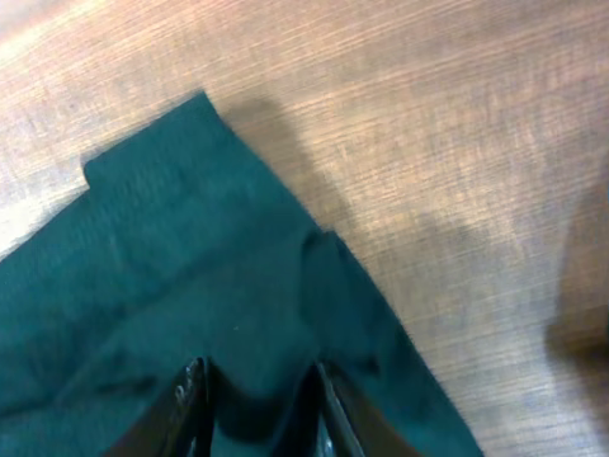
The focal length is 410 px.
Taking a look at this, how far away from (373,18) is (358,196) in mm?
73

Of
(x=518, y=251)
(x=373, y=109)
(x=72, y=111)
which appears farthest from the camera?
(x=72, y=111)

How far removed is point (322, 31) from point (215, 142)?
0.063 meters

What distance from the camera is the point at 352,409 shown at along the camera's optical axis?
0.068 meters

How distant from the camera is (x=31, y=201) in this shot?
0.178 meters

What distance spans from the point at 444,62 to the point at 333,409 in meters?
0.131

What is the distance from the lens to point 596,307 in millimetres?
128

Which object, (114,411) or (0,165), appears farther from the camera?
(0,165)

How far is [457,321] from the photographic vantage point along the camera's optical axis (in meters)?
0.134

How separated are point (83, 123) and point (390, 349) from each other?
164 mm

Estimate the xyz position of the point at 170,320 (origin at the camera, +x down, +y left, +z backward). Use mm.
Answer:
(34, 50, -150)

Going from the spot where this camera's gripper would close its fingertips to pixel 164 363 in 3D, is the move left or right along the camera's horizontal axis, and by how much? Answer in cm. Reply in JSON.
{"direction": "left", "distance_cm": 4.3}

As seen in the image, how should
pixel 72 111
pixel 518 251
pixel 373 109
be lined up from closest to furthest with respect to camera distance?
1. pixel 518 251
2. pixel 373 109
3. pixel 72 111

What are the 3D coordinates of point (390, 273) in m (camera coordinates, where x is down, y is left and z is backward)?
(0.015, -0.028, -0.141)

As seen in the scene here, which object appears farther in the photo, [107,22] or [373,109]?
[107,22]

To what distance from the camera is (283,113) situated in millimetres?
163

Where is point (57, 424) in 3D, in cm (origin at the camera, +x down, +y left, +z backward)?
(7.6, 9.5, -15.0)

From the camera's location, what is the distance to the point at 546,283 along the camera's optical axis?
0.132 m

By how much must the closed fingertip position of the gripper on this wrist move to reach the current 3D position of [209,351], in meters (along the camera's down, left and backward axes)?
(0.009, 0.025, -0.050)

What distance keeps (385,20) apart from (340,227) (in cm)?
8.4

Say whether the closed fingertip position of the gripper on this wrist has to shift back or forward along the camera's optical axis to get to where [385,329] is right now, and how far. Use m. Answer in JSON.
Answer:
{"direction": "forward", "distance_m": 0.041}

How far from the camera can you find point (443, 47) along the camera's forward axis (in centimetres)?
15.6

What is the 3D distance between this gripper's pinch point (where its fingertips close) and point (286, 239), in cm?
6.2

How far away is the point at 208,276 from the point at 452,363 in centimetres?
8.7

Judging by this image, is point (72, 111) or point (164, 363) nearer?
point (164, 363)

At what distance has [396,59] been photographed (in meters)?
0.158

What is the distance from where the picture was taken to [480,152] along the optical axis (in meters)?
0.145
